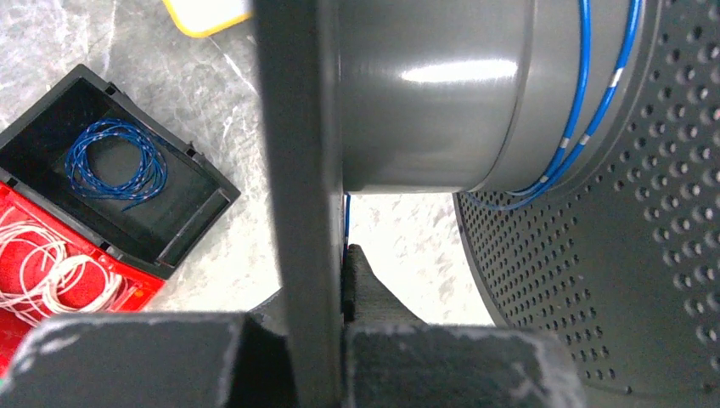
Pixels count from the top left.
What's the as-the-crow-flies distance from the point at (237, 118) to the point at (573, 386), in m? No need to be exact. 0.46 m
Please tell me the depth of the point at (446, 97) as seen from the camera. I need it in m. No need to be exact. 0.10 m
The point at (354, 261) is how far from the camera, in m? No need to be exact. 0.12 m
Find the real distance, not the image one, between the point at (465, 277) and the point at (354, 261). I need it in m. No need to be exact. 0.43 m
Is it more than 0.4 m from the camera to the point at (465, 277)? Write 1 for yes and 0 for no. 1
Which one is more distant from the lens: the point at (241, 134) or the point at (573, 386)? the point at (241, 134)
